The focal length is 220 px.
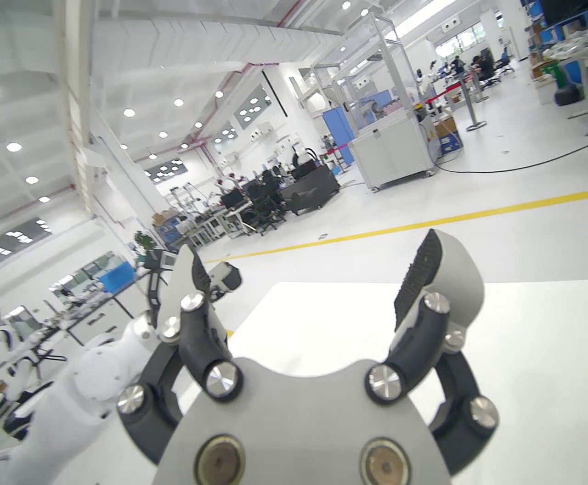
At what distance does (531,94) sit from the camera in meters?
3.43

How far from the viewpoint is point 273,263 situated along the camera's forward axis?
3.14 m

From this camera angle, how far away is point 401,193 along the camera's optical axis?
9.516 feet

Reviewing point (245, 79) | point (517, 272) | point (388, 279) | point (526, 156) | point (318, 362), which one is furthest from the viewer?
point (245, 79)

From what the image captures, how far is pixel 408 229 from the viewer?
6.768 ft

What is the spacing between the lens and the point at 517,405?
0.797 feet

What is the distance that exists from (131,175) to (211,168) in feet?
9.07

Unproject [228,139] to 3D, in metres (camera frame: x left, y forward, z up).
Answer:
(2.156, 6.808, 2.881)

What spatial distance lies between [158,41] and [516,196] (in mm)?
4996

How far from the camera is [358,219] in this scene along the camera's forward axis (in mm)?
2914

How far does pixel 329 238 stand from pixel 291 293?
2145 mm

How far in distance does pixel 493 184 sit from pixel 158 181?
23.656ft

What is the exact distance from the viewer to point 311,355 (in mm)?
495

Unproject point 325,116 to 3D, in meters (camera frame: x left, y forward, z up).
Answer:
(-0.998, 7.495, 3.931)

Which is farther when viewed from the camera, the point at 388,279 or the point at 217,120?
the point at 217,120

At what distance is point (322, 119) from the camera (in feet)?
25.03

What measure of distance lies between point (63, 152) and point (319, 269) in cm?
599.7

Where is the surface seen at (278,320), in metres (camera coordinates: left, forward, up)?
(0.056, 0.682, -0.281)

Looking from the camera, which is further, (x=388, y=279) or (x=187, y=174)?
(x=187, y=174)

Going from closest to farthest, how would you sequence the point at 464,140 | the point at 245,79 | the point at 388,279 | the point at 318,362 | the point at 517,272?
the point at 318,362 < the point at 517,272 < the point at 388,279 < the point at 464,140 < the point at 245,79

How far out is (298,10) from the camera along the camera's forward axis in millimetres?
4704

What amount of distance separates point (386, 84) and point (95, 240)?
709.5cm

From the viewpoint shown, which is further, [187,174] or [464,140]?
[187,174]
